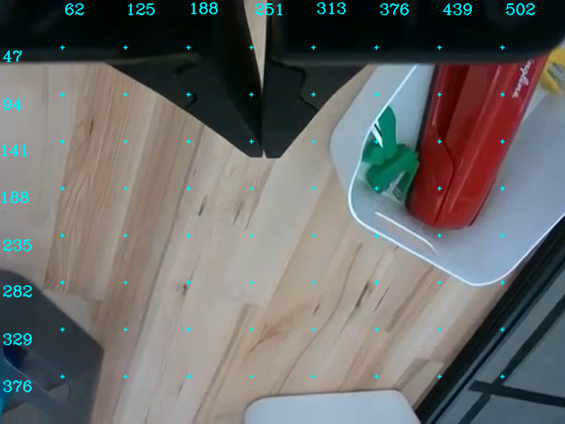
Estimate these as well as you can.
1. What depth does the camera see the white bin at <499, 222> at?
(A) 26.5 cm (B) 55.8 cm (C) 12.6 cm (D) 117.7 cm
A
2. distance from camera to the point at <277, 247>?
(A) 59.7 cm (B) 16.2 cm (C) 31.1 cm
C
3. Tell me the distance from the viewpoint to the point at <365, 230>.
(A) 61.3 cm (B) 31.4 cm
B
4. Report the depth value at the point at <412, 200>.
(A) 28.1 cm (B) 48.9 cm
A
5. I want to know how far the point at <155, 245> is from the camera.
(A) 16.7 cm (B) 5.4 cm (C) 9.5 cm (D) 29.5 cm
D
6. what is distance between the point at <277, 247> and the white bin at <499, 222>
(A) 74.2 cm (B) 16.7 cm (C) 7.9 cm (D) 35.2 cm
B
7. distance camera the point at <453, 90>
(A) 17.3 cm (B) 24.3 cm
B
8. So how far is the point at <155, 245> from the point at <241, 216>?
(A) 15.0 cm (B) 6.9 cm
B
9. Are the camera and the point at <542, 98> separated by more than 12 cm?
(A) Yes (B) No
A
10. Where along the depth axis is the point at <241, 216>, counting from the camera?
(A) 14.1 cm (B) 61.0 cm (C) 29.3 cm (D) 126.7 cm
C
